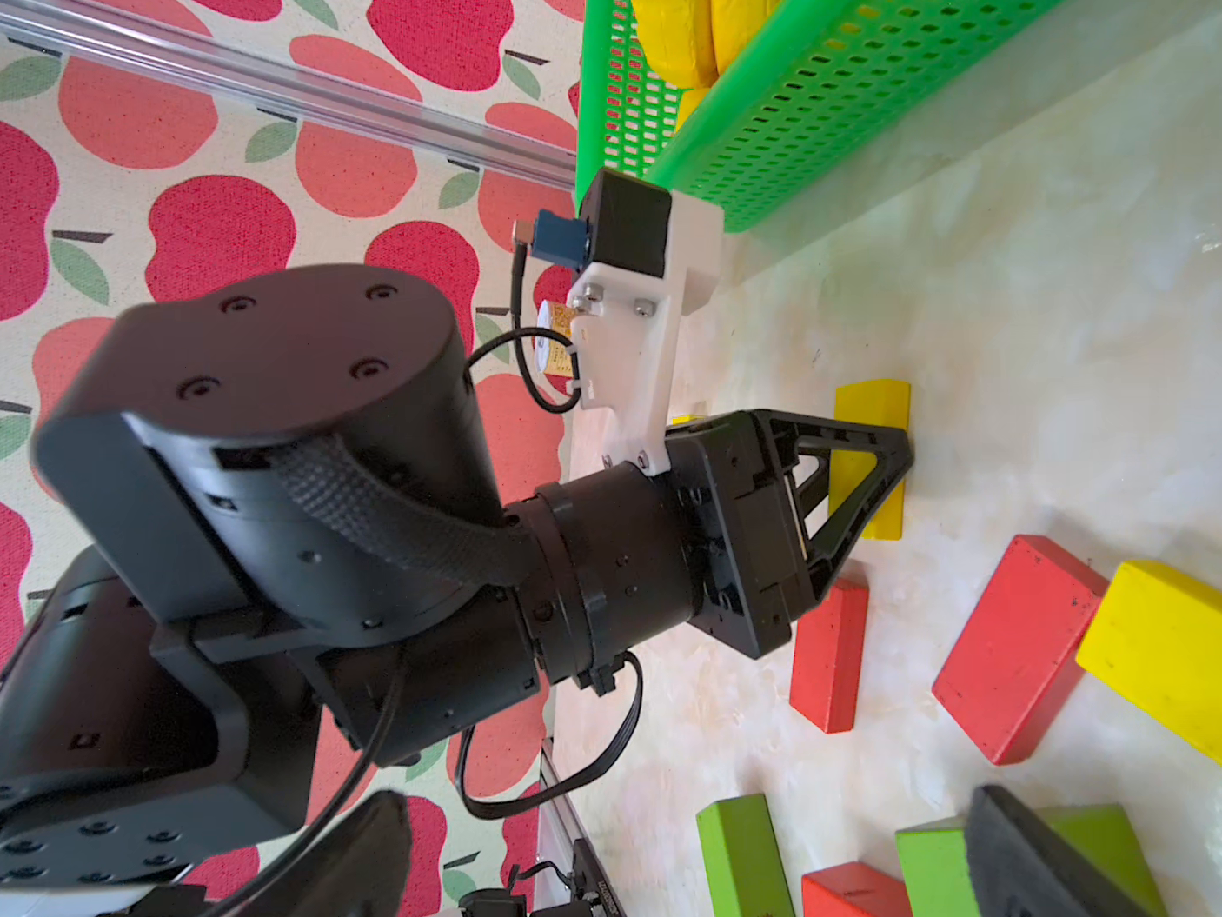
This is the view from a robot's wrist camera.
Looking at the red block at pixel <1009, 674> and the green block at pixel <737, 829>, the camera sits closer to the red block.
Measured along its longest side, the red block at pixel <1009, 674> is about 6.3 centimetres.
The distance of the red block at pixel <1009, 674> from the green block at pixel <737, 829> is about 17.8 centimetres.
